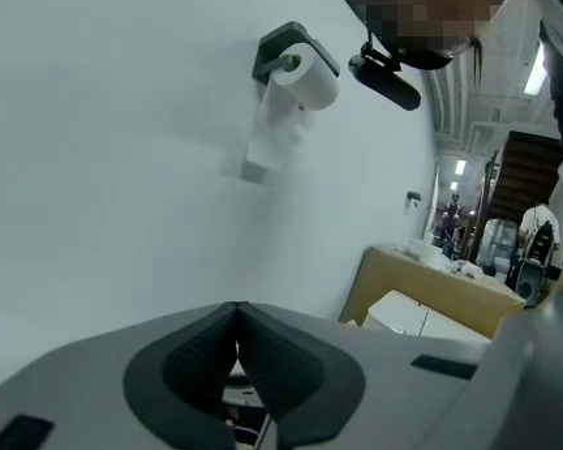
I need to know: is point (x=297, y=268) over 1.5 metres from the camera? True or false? False.
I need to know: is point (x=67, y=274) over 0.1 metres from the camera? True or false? True.
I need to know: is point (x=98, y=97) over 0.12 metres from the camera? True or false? True.
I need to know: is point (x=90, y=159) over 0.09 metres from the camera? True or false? True.
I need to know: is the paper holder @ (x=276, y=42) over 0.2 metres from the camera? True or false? True.
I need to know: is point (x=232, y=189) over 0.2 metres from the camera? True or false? True.
